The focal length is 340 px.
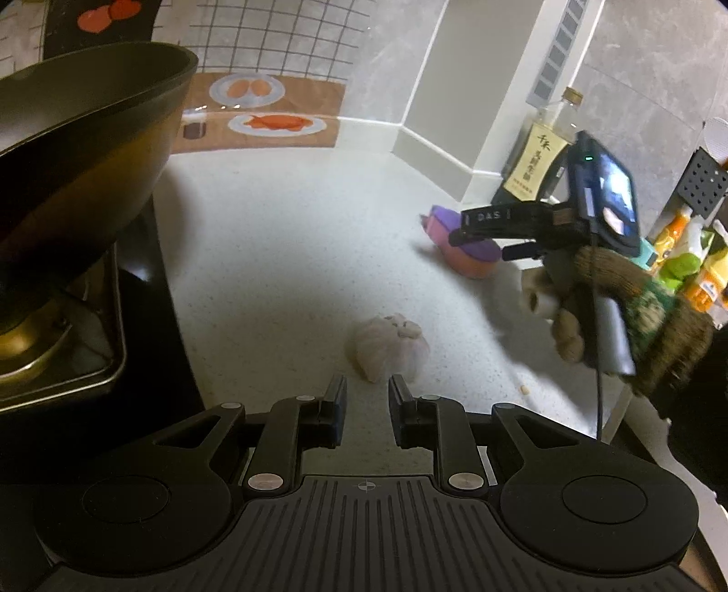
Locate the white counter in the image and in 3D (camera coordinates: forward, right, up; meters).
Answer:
(281, 254), at (0.310, -0.079, 0.043)

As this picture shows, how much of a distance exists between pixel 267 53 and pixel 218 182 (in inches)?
8.29

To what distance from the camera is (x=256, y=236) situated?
320 mm

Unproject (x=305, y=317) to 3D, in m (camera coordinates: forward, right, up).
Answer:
(0.266, -0.048, -0.012)

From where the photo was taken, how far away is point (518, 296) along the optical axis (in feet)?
1.253

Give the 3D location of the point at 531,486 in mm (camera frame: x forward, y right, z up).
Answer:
(55, 33, -37)

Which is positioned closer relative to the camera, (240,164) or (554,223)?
(554,223)

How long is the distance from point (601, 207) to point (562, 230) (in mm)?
37

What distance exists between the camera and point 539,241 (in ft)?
0.830

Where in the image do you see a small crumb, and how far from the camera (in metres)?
[525,388], 0.276 metres

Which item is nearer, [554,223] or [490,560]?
[490,560]

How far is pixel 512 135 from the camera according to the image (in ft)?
1.631

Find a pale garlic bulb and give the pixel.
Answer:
(391, 349)

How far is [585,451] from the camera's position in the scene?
0.204 ft

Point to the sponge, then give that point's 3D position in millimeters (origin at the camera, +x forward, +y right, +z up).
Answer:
[478, 268], at (364, 124, 36)

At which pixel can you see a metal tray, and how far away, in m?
(91, 364), 0.164 m

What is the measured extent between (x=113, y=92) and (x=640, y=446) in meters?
0.728

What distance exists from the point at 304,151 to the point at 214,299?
1.160 feet

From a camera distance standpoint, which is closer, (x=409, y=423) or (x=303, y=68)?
(x=409, y=423)

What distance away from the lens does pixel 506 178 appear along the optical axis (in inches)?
21.61

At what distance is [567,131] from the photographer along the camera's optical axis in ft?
1.445

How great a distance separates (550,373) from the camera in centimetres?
30.0

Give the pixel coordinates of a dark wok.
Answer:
(82, 150)
